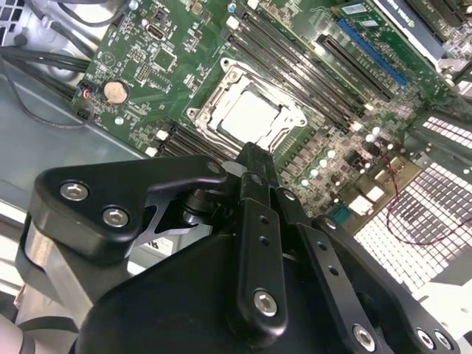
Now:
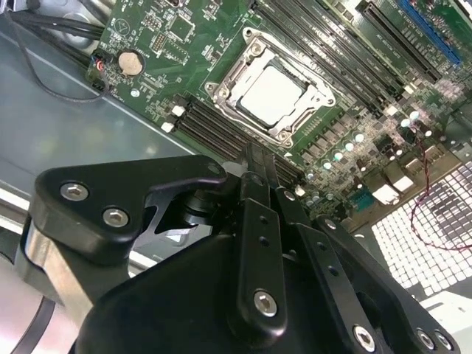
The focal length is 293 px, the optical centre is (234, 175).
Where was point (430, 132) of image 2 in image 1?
[391, 145]
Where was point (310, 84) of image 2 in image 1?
[283, 106]
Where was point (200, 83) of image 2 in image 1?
[182, 109]
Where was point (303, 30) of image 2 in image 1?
[274, 59]
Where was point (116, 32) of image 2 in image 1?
[102, 64]
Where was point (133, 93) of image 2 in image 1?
[117, 121]
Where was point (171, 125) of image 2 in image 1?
[155, 150]
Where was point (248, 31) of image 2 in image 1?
[226, 61]
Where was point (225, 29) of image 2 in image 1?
[204, 60]
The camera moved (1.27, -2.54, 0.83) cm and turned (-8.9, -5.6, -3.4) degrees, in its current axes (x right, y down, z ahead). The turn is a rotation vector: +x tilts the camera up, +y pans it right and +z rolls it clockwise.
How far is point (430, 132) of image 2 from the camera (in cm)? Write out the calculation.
In image 1: (391, 145)
Lens distortion: small
Without the rotation = (391, 145) rotated by (8.9, 5.6, 3.4) degrees = (438, 106)
Parallax in y = 106 - 132 = -26 px
Pixels from centre = 106 - 175 = -69 px
Depth = (focal length * move down - pixels from centre * move ahead) / parallax = (293 * (-2.54) - (-69) * 0.83) / (-26) = (-744.22 - (-57.27)) / (-26) = -686.95 / (-26) = 26.4 cm
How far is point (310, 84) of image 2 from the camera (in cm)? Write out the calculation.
In image 1: (283, 106)
Lens distortion: small
Without the rotation = (283, 106) rotated by (8.9, 5.6, 3.4) degrees = (322, 58)
Parallax in y = 58 - 84 = -26 px
Pixels from centre = 58 - 175 = -117 px
Depth = (focal length * move down - pixels from centre * move ahead) / parallax = (293 * (-2.54) - (-117) * 0.83) / (-26) = (-744.22 - (-97.11)) / (-26) = -647.11 / (-26) = 24.9 cm
